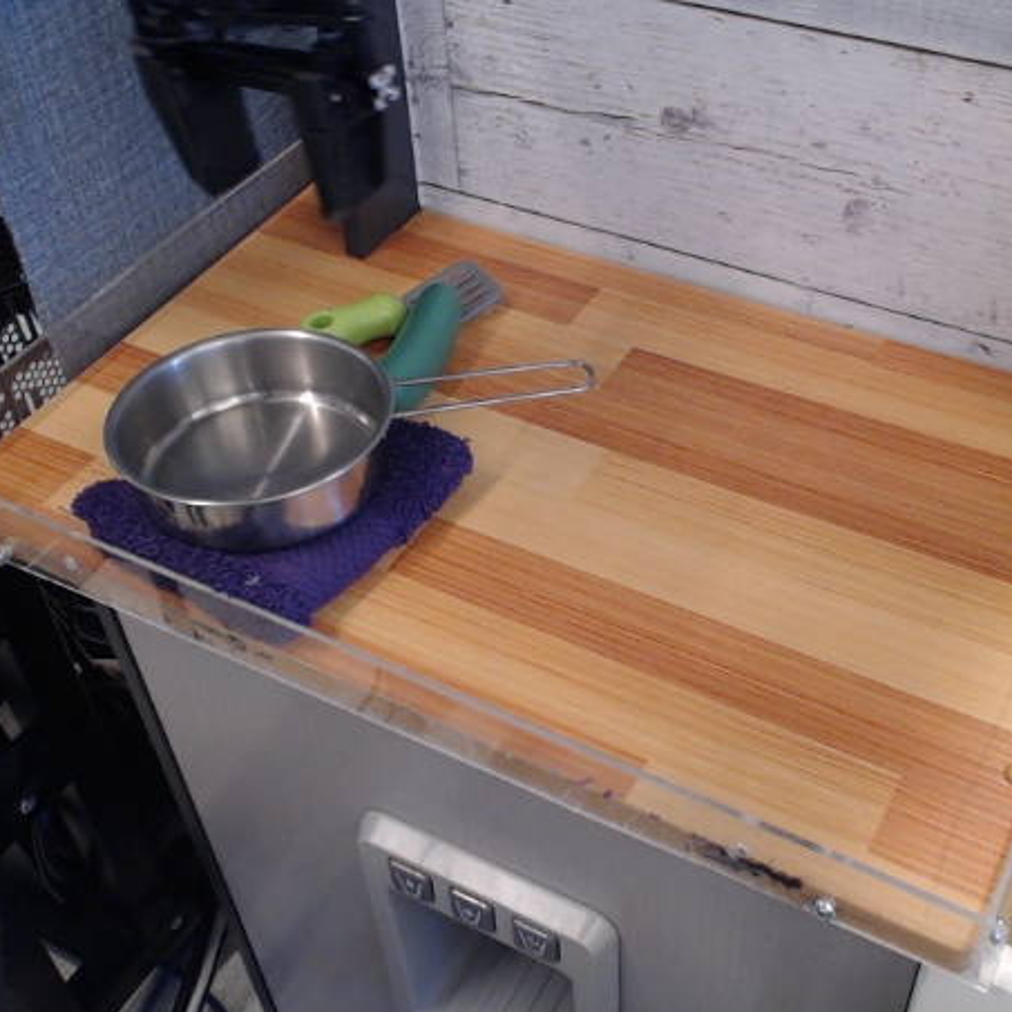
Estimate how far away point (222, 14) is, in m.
0.40
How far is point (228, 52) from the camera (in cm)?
42.7
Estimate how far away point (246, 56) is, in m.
0.42
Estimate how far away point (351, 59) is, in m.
0.40
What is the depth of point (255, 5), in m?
0.40
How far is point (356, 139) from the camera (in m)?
0.43
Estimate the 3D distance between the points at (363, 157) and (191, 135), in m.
0.06
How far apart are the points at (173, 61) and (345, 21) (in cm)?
7.6
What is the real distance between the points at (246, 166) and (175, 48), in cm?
4.7
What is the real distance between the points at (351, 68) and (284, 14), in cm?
2.4
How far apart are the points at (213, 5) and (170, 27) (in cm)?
3.6
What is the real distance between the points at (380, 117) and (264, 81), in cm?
3.7
